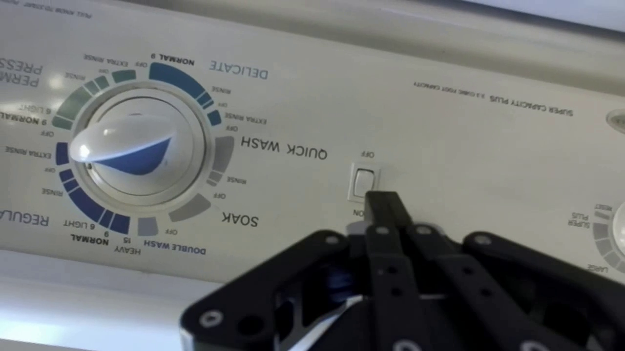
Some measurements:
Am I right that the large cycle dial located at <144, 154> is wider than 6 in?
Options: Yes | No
No
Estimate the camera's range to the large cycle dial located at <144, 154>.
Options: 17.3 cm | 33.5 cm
17.3 cm
